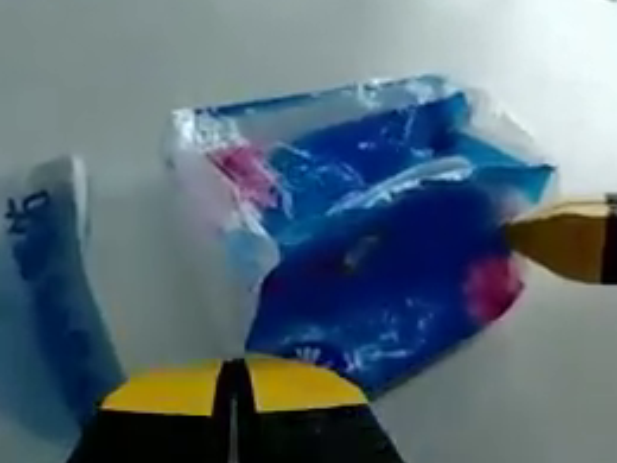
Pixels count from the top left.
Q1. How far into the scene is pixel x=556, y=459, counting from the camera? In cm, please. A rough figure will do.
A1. I'd estimate 18 cm.

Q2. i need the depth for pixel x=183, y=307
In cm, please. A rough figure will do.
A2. The depth is 16 cm.

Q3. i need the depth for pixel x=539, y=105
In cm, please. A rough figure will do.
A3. Its depth is about 33 cm.

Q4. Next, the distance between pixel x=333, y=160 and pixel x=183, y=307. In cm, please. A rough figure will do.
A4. Roughly 7 cm.

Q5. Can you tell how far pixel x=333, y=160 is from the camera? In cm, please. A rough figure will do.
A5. Roughly 17 cm.

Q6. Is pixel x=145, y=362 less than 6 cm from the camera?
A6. No.

